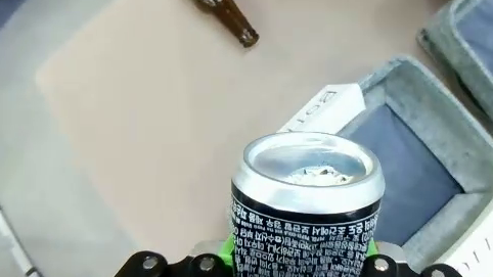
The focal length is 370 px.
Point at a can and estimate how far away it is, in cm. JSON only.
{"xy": [307, 189], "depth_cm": 9.7}
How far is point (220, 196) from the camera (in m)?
0.487
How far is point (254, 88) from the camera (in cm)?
50.4
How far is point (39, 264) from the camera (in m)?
1.349
